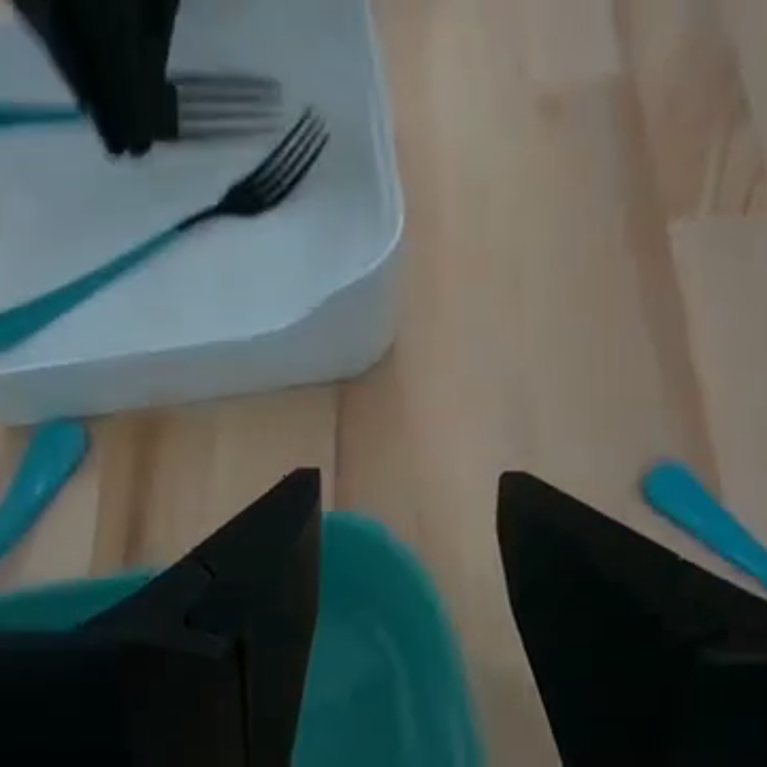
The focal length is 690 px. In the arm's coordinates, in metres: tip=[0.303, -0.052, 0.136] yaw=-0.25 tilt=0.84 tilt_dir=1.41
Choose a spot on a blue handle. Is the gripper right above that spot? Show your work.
Blue handle: pixel (678, 497)
Where the gripper would land: (430, 595)
Gap right in the picture: about 0.089 m
Gap up in the picture: about 0.043 m
Picture right, in the arm's axes = (cos(yaw), sin(yaw)) = (cos(-0.25), sin(-0.25)) = (0.969, -0.247)
Picture up, in the arm's axes = (-sin(yaw), cos(yaw)) = (0.247, 0.969)
Move = gap right * picture right + gap up * picture up = 0.089 * (0.969, -0.247) + 0.043 * (0.247, 0.969) = (0.097, 0.020) m
New position = tip + move = (0.303, -0.052) + (0.097, 0.020) = (0.400, -0.032) m
Length of the move = sqrt(0.097^2 + 0.020^2) = 0.099 m
Lined up (within 0.02 m)? 0.099 >= 0.02, so no
